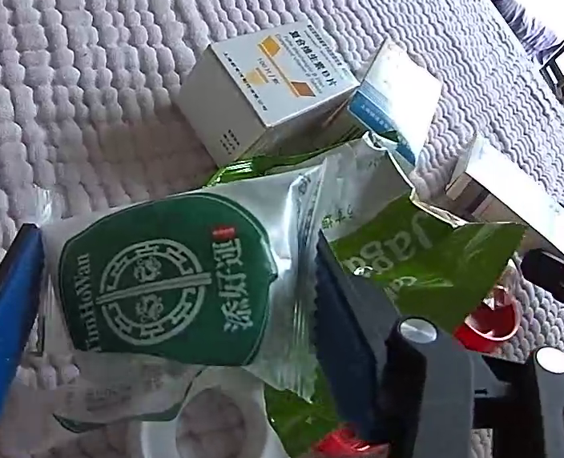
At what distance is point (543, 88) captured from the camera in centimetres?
41.9

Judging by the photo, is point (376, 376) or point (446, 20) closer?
point (376, 376)

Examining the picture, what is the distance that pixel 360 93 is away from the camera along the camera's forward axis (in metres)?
0.209

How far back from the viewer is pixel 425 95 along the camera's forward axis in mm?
236

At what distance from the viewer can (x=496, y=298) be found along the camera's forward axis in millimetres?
225

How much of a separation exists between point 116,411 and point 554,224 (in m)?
0.240

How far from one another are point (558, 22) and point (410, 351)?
127.0cm

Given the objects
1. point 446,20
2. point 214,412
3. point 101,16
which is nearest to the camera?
point 214,412

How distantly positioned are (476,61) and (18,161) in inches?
13.18

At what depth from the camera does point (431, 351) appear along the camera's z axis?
3.22 inches

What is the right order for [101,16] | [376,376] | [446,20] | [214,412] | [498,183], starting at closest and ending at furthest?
[376,376]
[214,412]
[101,16]
[498,183]
[446,20]

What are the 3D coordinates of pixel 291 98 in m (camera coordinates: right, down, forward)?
(0.004, -0.047, 0.175)

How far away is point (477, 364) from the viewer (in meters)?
0.084

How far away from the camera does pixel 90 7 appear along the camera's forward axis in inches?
7.36

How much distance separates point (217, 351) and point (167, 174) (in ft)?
0.315

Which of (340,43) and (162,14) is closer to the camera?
(162,14)

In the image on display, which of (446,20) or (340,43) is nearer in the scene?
(340,43)

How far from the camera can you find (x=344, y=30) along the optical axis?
27.7 cm

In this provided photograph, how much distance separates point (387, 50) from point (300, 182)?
6.00 inches

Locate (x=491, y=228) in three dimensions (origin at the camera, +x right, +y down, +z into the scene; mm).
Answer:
(65, 3, 143)

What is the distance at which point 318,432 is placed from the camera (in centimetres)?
13.8

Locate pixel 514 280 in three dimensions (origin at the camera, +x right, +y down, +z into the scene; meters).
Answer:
(0.140, 0.037, 0.272)

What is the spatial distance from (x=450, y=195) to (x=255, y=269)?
0.183m
